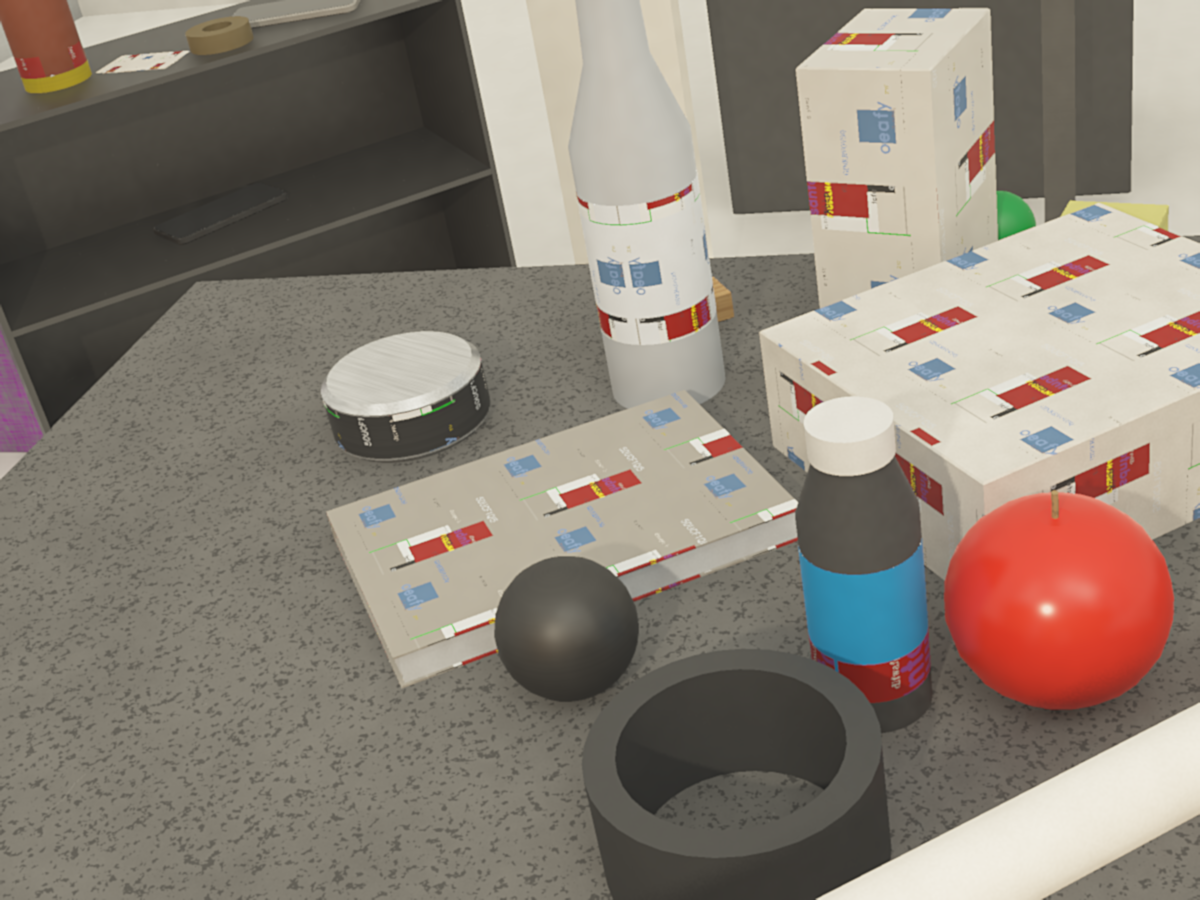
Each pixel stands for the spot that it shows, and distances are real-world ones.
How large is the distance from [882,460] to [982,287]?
22.7 cm

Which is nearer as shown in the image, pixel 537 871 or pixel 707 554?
pixel 537 871

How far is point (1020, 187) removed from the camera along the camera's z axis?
246.7cm

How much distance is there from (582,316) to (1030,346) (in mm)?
312

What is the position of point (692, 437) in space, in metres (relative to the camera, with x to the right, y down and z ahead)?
(0.044, -0.006, 0.738)

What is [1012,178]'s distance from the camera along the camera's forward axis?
8.078ft

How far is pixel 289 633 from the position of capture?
2.243 feet

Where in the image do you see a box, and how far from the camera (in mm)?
(1019, 373), 646 mm

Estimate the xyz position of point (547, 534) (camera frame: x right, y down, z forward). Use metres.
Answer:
(-0.023, 0.037, 0.688)

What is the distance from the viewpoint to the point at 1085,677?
52.9 centimetres

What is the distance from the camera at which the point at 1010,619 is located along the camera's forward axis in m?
0.530

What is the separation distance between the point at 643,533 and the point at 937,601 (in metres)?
0.129

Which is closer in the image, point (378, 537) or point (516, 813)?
point (516, 813)

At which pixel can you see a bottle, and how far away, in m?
(864,560), 0.529 m

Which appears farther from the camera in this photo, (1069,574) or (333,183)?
(333,183)

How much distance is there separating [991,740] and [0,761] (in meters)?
0.397

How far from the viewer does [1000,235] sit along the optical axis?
0.843m

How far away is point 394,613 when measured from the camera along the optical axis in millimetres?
656

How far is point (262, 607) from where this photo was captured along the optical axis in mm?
704
